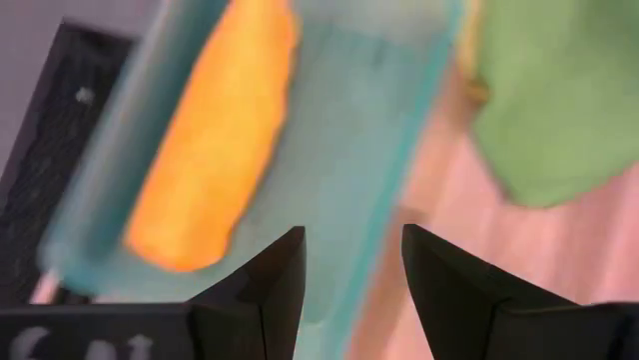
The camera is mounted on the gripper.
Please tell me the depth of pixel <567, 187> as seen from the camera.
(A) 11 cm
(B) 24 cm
(B)
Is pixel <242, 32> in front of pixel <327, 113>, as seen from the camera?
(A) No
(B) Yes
(B)
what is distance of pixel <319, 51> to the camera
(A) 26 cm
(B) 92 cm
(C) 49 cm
(A)
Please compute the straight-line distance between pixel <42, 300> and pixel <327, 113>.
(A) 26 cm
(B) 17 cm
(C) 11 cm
(A)
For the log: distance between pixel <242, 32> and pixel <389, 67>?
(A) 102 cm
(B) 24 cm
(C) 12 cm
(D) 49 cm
(C)
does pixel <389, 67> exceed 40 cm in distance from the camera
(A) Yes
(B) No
(B)
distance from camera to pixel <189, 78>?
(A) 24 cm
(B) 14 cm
(A)
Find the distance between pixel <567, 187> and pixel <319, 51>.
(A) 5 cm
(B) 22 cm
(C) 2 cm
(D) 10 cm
(B)
